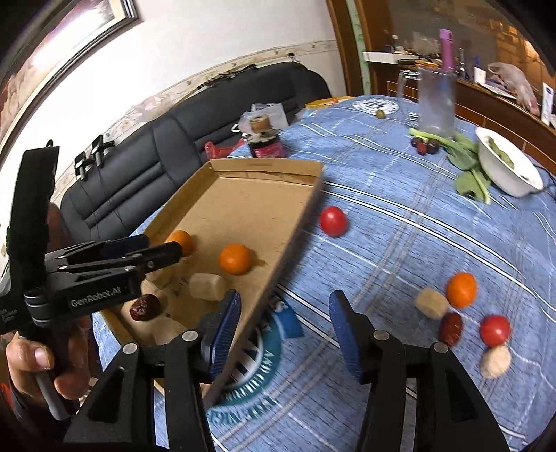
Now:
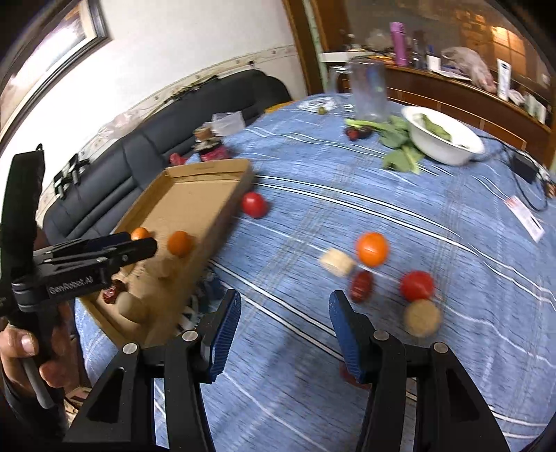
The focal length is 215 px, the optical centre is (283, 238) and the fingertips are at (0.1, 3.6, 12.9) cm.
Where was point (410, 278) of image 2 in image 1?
[491, 322]
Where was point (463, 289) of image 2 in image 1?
[523, 331]
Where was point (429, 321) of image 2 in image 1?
[502, 365]
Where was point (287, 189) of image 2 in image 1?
[363, 204]
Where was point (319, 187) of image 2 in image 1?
[399, 207]
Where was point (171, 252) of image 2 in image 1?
[224, 268]
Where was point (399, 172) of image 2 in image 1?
[476, 201]
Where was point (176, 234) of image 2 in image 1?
[231, 245]
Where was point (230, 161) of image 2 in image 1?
[294, 160]
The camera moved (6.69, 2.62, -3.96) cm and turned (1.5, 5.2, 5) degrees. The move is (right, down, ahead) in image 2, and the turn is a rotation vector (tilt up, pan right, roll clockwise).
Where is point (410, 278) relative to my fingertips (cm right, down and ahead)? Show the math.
Same point in image 1: (491, 322)
Lens distortion: too large to triangulate
Depth: about 15.7 cm
Right of the camera: about 10.7 cm
Down from the camera: about 3.3 cm
From the fingertips = (right, down, depth) - fingertips = (10.7, 3.3, 15.7) - (0.1, 3.6, 12.9) = (10.6, -0.3, 2.8) cm
Between the fingers? no
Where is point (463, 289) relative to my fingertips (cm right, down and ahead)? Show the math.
Same point in image 1: (523, 331)
Lens distortion: too large to triangulate
Depth: about 14.9 cm
Right of the camera: about 17.5 cm
Down from the camera: about 4.9 cm
From the fingertips = (right, down, depth) - fingertips = (17.5, 4.9, 14.9) - (0.1, 3.6, 12.9) = (17.4, 1.3, 2.0) cm
Between the fingers? no
